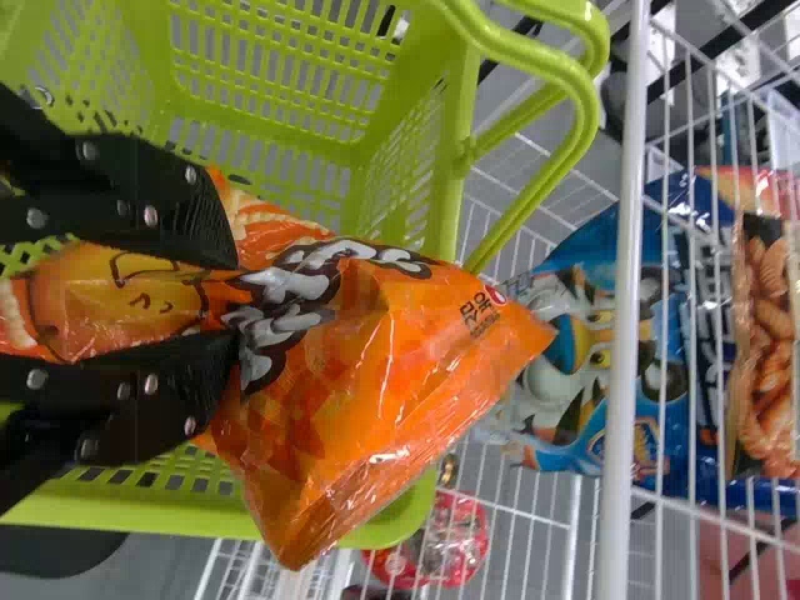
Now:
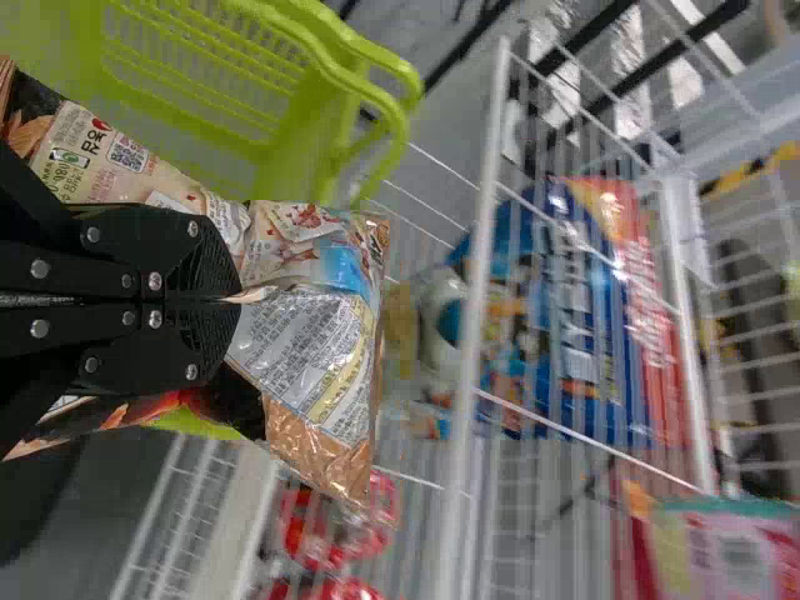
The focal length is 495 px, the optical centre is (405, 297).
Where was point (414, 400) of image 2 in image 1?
[515, 428]
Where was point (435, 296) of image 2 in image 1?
[540, 312]
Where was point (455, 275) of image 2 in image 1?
[562, 286]
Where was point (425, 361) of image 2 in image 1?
[530, 389]
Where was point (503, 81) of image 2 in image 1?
[643, 59]
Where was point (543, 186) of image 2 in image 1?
[673, 181]
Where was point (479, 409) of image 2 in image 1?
[594, 450]
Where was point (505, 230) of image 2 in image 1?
hidden
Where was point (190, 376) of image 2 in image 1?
on the gripper
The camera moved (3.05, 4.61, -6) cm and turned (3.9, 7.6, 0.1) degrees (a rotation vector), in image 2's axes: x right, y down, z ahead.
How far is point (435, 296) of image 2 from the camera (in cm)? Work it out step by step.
In image 1: (540, 312)
Lens distortion: small
Corrected for the turn = (540, 312) rotated by (-3.9, -7.6, -0.1) degrees = (472, 345)
Parallax in y = 345 - 296 = 49 px
Pixels from centre = 345 - 297 = 48 px
Depth = (focal length × move down - pixels from centre × move ahead) / parallax = (495 × 4.61 - 48 × (-6)) / 49 = (2281.95 - (-288)) / 49 = 2569.95 / 49 = 52.4 cm
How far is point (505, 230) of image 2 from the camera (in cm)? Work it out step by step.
In image 1: hidden, so can't triangulate
Depth by eye ≈ 51.7 cm
